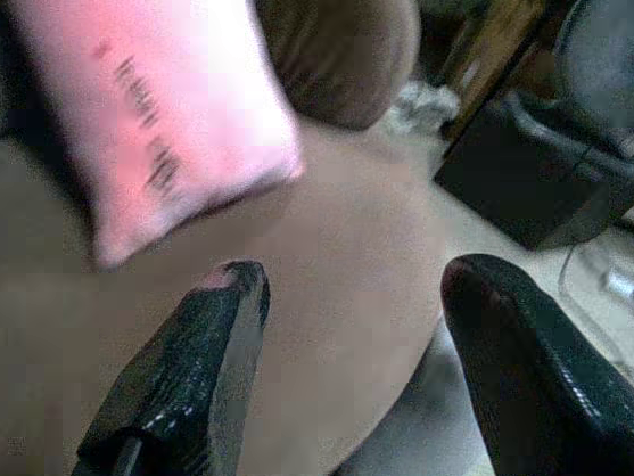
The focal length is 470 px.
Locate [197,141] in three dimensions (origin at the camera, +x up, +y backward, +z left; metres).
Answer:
(0.085, -0.415, 0.106)

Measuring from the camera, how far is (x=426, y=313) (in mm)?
572

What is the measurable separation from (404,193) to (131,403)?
0.676 metres

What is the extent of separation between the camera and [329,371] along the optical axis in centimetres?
44.3

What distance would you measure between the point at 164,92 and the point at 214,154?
2.67 inches

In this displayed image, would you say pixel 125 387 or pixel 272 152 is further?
pixel 272 152

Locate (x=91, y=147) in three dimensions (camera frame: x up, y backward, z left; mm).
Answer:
(75, -388, 187)

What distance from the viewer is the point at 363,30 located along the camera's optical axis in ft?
2.301

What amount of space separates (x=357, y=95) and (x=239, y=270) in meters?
0.717

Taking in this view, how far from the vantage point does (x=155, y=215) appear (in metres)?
0.414

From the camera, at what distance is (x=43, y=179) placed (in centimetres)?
47.5

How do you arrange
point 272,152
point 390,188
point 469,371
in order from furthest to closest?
point 390,188, point 272,152, point 469,371

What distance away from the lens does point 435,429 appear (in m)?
0.585

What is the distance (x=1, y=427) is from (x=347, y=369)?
0.924 ft

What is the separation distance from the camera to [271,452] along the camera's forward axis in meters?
0.386

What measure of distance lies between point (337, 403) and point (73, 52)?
1.240 ft

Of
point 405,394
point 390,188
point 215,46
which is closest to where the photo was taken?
point 215,46

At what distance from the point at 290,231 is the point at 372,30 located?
374 millimetres

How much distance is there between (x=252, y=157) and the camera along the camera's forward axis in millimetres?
478

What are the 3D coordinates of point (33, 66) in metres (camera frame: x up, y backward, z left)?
(0.147, -0.399, 0.243)

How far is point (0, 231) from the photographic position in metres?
0.421

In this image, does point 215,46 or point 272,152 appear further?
point 272,152

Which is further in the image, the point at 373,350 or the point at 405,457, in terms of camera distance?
the point at 405,457
